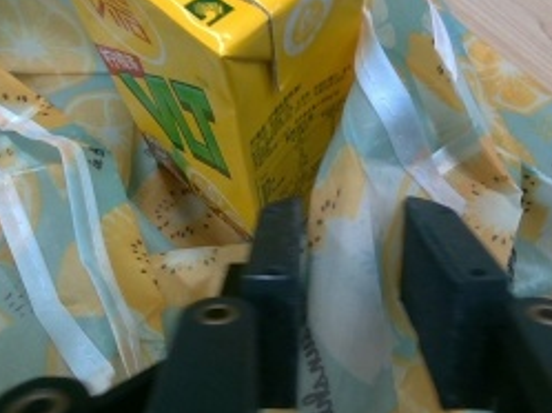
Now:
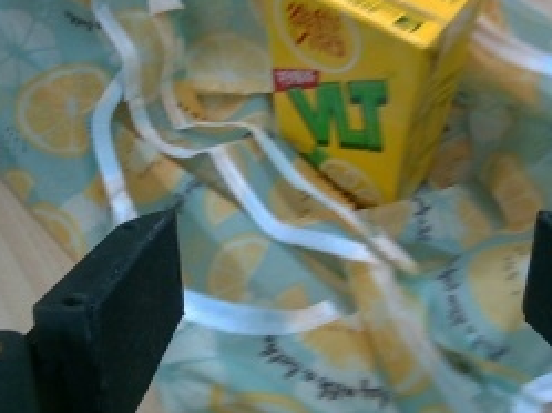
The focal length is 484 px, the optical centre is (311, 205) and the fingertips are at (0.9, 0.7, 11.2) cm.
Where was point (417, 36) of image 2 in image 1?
[217, 33]
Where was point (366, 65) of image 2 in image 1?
[176, 63]
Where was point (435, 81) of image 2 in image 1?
[294, 87]
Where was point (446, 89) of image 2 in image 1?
[332, 94]
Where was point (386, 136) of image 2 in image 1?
[227, 159]
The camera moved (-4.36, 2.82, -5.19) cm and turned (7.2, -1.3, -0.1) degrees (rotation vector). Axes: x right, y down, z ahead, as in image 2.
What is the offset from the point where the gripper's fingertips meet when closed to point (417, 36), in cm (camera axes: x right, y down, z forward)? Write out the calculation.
Match in image 1: (217, 33)
Lens distortion: small
With the camera's turn undone = (217, 33) rotated by (-7.2, 1.3, 0.1) degrees = (232, 99)
Shift in x = 232 - 417 = -185 px
Pixels from centre = 232 - 311 = -79 px
Depth = (focal length · move right - pixels from centre · move ahead) / shift = (484 · (-4.36) - (-79) · (-5.19)) / (-185) = (-2110.24 - 410.01) / (-185) = -2520.25 / (-185) = 13.6 cm
Right of the camera = (x - centre x) · depth / focal length = (417 - 311) · 13.6 / 484 = 3.0 cm
Down from the camera = (y - centre y) · depth / focal length = (36 - 205) · 13.6 / 484 = -4.7 cm
Offset = (right, down, depth) - fingertips = (3.0, -4.7, 13.6) - (0.9, 0.7, 11.2) = (2.1, -5.4, 2.4) cm
Between the fingers? no
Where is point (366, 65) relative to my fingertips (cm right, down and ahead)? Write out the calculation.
Match in image 1: (176, 63)
Lens distortion: small
With the camera's turn undone = (176, 63) rotated by (-7.2, 1.3, 0.1) degrees = (192, 127)
Shift in x = 192 - 366 = -174 px
Pixels from centre = 192 - 311 = -119 px
Depth = (focal length · move right - pixels from centre · move ahead) / shift = (484 · (-4.36) - (-119) · (-5.19)) / (-174) = (-2110.24 - 617.61) / (-174) = -2727.85 / (-174) = 15.7 cm
Right of the camera = (x - centre x) · depth / focal length = (366 - 311) · 15.7 / 484 = 1.8 cm
Down from the camera = (y - centre y) · depth / focal length = (65 - 205) · 15.7 / 484 = -4.5 cm
Offset = (right, down, depth) - fingertips = (1.8, -4.5, 15.7) - (0.9, 0.7, 11.2) = (0.9, -5.2, 4.5) cm
Between the fingers? no
